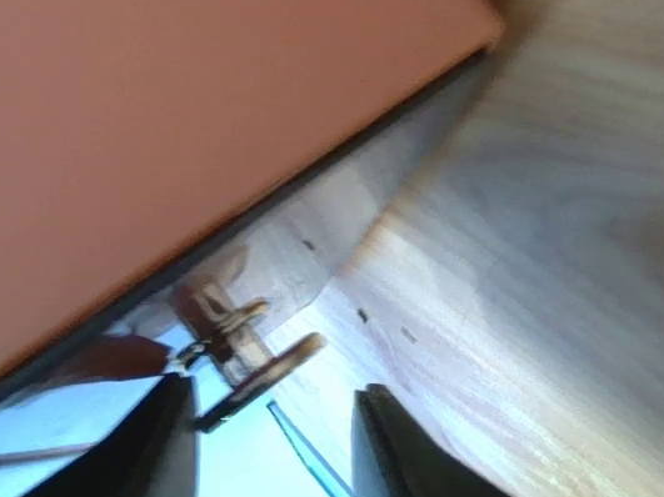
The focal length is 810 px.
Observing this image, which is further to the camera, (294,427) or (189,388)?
(294,427)

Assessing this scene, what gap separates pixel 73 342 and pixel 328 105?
33 millimetres

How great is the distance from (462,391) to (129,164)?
13.3 cm

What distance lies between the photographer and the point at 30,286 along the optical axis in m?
0.070

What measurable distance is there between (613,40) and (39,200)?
0.181 ft

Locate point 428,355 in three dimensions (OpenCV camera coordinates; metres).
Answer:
(0.023, 0.026, 0.197)

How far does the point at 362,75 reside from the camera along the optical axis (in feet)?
0.261

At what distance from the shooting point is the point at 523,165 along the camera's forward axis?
0.105 m

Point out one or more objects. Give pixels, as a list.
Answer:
- small metal drawer knob (256, 366)

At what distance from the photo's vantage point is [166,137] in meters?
0.075

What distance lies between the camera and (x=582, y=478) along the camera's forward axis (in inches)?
6.17

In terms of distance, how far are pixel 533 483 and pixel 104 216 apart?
0.476ft

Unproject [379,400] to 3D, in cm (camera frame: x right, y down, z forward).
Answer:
(0.7, 2.3, 12.2)

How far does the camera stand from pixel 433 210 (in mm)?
139

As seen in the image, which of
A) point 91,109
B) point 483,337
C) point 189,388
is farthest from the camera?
point 483,337

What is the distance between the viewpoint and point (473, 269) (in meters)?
0.140

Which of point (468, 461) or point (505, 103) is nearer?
point (505, 103)

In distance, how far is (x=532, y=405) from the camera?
0.512 feet
